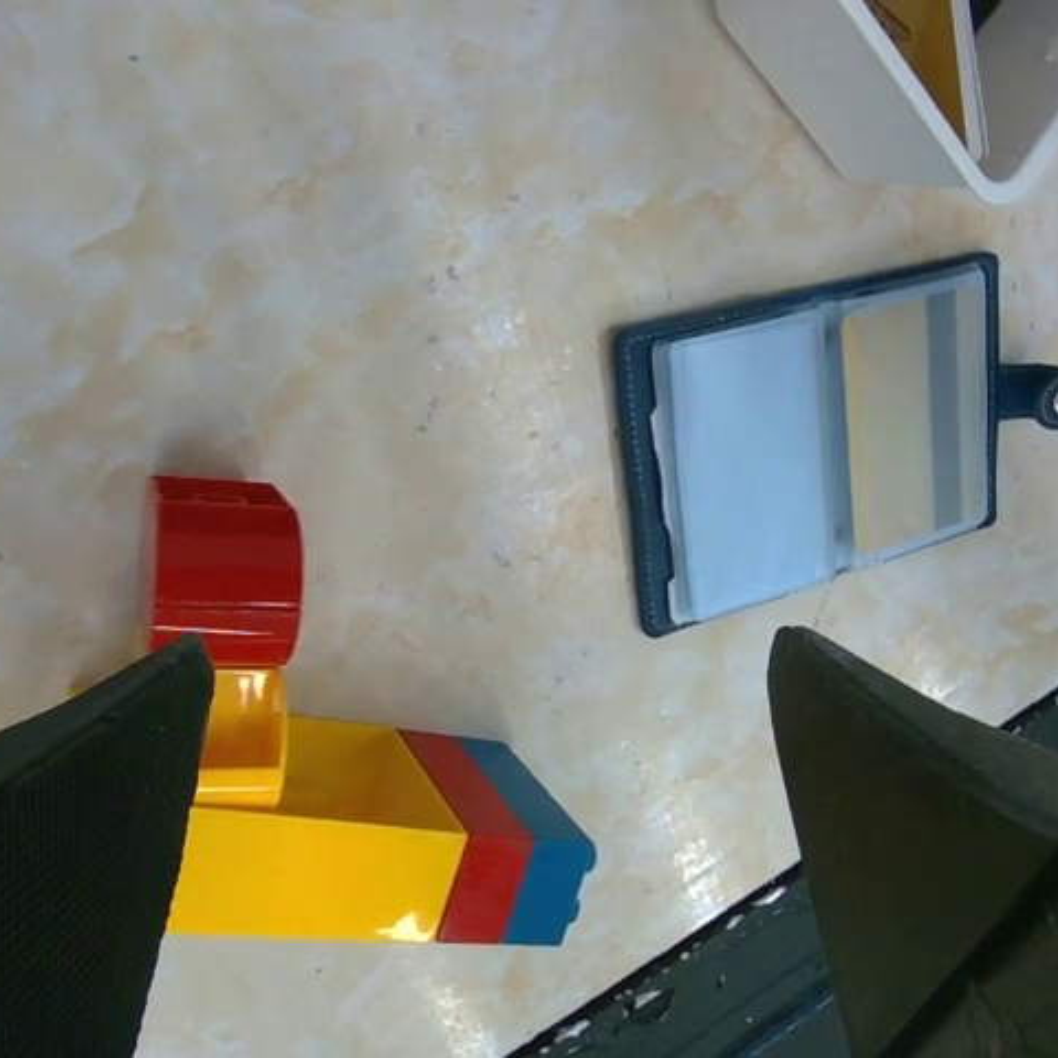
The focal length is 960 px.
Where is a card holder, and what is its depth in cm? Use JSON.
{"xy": [814, 402], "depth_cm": 31.5}
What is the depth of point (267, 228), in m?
0.250
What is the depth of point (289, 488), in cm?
26.9
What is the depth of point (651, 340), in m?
0.292
